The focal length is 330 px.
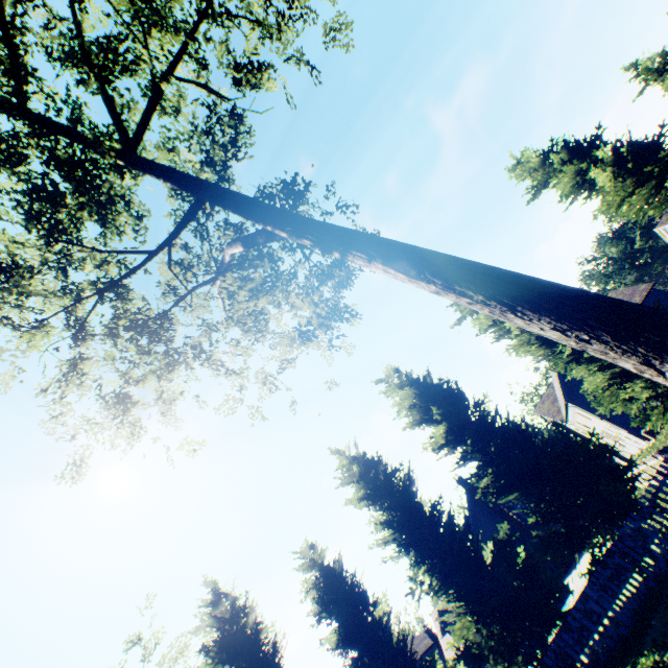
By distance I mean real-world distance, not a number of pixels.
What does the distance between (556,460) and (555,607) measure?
4.64m

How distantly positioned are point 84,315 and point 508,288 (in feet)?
42.8

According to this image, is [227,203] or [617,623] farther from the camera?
[617,623]

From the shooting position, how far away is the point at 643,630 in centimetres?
876

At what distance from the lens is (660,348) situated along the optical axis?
2.97 metres

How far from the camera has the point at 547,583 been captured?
1214cm

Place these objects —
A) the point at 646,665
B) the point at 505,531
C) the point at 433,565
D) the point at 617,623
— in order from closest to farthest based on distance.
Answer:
the point at 646,665 < the point at 617,623 < the point at 505,531 < the point at 433,565

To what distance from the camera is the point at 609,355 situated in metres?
3.32

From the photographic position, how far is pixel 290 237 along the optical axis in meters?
6.48

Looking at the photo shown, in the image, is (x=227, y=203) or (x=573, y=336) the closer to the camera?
(x=573, y=336)

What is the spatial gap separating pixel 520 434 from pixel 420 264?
12371 mm

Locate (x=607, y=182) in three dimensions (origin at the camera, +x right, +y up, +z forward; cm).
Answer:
(1425, 790, 1738)

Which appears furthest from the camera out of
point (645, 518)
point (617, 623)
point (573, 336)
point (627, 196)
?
point (627, 196)

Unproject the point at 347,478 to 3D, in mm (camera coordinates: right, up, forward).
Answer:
(694, -7689, 17766)

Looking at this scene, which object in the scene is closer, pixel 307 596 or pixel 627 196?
pixel 307 596

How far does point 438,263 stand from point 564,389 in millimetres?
37989

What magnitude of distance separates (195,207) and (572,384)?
3976 centimetres

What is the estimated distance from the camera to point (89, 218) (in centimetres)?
1114

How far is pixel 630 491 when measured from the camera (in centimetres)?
1214

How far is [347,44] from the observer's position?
963cm

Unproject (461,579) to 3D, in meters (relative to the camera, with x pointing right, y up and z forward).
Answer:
(5.11, -9.81, 13.34)

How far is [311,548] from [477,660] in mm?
8334

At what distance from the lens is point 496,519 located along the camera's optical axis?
36562 mm
